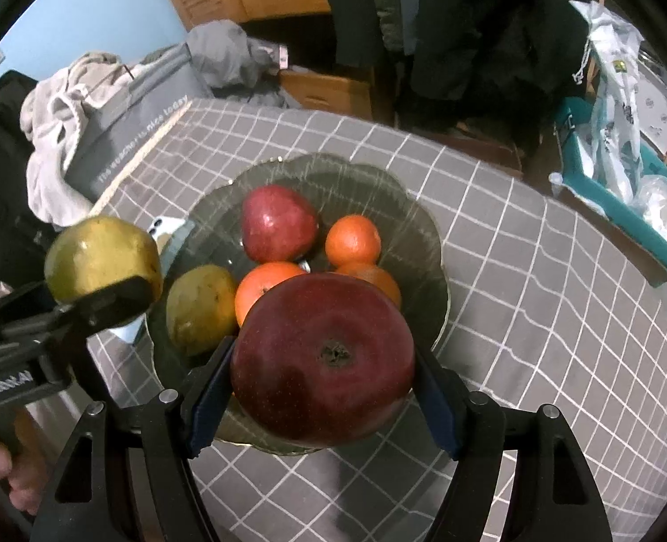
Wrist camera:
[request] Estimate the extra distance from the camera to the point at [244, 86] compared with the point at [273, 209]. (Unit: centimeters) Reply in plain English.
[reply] 42.2 cm behind.
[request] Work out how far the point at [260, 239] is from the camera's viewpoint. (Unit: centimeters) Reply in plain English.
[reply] 20.1 cm from the camera.
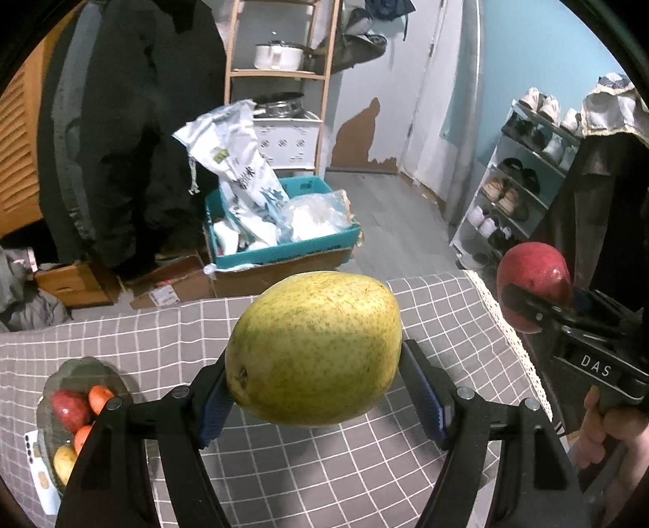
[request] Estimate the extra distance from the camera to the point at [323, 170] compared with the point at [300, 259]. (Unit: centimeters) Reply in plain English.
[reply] 57.8 cm behind.
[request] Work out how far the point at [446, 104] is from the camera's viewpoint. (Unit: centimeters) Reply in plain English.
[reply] 130.1 cm from the camera.
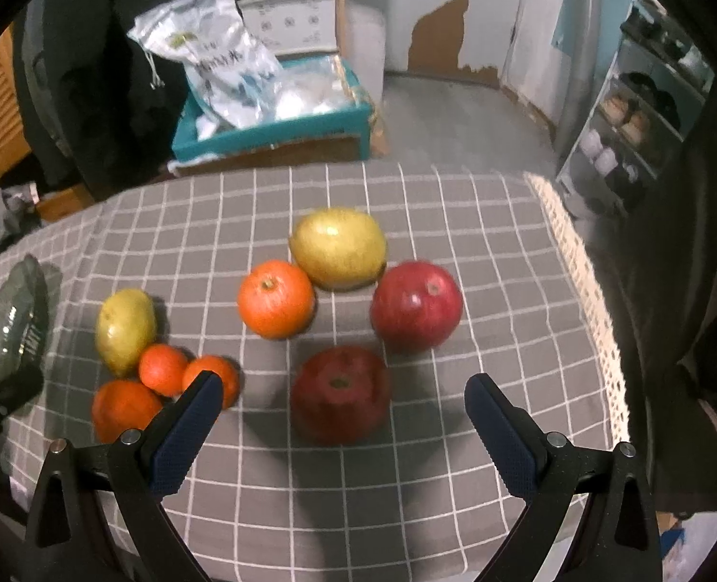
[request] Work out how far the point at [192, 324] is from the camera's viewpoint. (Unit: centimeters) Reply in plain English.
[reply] 24.3 cm from the camera.
